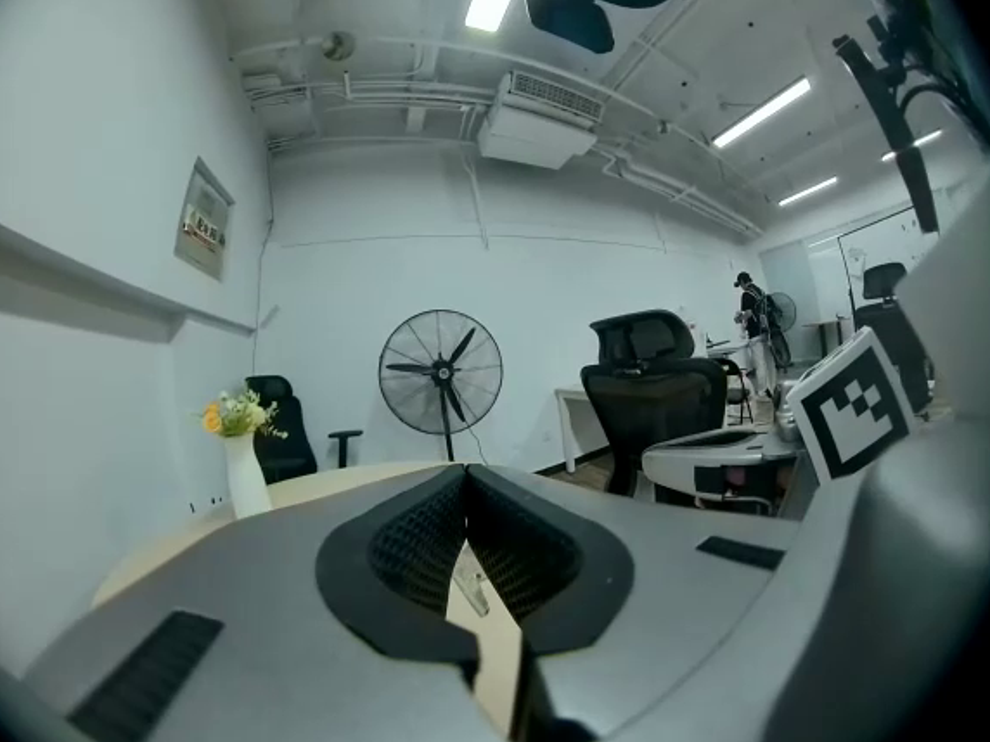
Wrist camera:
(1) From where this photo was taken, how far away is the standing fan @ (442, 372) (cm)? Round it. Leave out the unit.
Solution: 164
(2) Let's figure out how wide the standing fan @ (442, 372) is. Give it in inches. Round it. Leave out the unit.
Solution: 32
